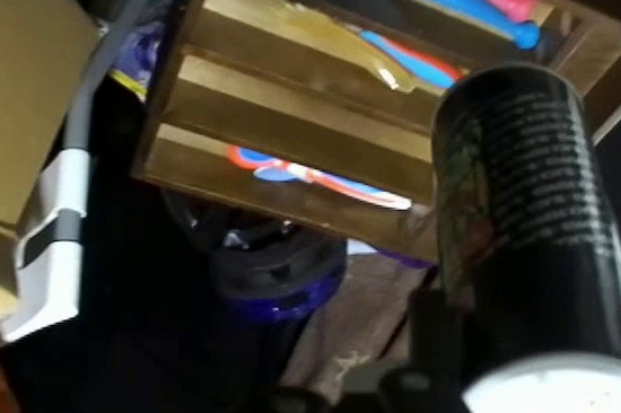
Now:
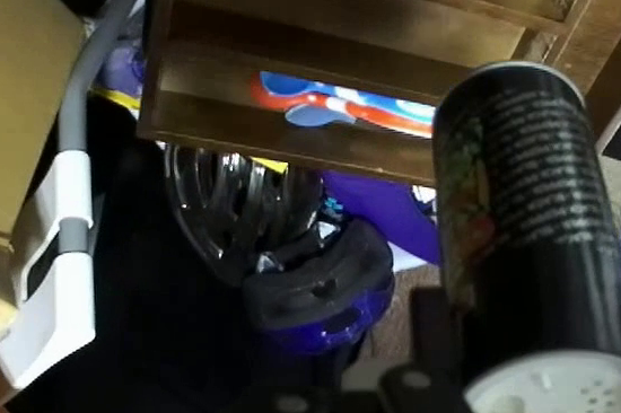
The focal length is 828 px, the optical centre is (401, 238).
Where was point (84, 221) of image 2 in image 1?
[78, 213]
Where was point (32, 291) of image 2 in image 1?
[27, 262]
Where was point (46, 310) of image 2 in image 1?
[40, 287]
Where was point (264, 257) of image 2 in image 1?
[232, 234]
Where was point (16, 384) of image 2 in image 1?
[6, 338]
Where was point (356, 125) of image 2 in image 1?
[312, 185]
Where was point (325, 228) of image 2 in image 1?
hidden
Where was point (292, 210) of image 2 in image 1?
hidden
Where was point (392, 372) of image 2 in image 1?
on the gripper
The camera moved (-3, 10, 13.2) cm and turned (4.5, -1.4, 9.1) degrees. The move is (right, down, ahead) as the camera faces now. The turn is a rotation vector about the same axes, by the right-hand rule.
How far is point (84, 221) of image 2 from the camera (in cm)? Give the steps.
In image 1: (78, 213)
Lens distortion: small
Without the rotation = (78, 213) rotated by (-4.5, 1.4, -9.1) degrees = (105, 327)
Shift in y = 327 - 221 = 106 px
Pixels from centre = 327 - 238 = 89 px
Depth = (focal length × move down - pixels from centre × move ahead) / shift = (828 × 10 - 89 × 13.2) / 106 = (8280 - 1174.8) / 106 = 7105.2 / 106 = 67.0 cm
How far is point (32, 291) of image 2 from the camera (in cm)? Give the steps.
In image 1: (27, 262)
Lens distortion: small
Without the rotation = (27, 262) rotated by (-4.5, 1.4, -9.1) degrees = (62, 384)
Shift in y = 384 - 291 = 93 px
Pixels from centre = 384 - 238 = 146 px
Depth = (focal length × move down - pixels from centre × move ahead) / shift = (828 × 10 - 146 × 13.2) / 93 = (8280 - 1927.2) / 93 = 6352.8 / 93 = 68.3 cm
